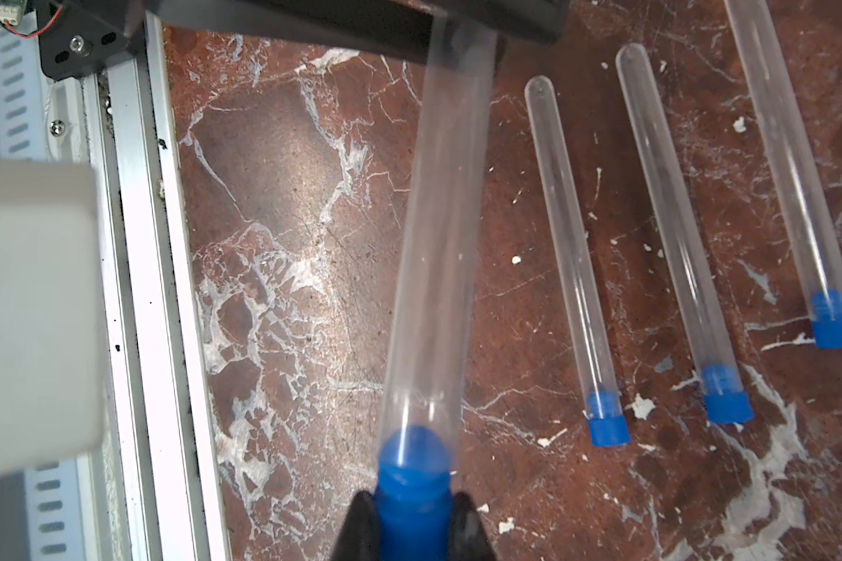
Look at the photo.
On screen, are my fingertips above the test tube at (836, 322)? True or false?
false
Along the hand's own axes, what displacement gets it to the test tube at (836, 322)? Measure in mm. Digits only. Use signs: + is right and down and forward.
170, 25, 96
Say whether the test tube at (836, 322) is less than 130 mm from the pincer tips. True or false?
false
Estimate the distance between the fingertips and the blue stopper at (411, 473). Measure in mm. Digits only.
15
